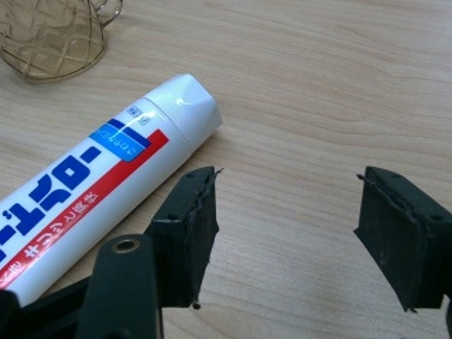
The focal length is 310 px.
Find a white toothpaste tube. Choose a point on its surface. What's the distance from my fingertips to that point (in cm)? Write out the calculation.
Where the fingertips would meet: pixel (286, 187), depth ≈ 11.2 cm
White toothpaste tube: pixel (34, 233), depth ≈ 12.9 cm
Ahead = object depth − fingertip depth = 12.9 − 11.2 = 1.7 cm
Right of the fingertips ≈ -10.5 cm
Down from the fingertips ≈ 2.1 cm
Distance = √(ahead² + right² + down²) = √(1.7² + (-10.5)² + 2.1²) = 10.8 cm
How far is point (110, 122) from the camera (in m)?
0.147
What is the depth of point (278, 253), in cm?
14.6
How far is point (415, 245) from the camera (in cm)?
7.1
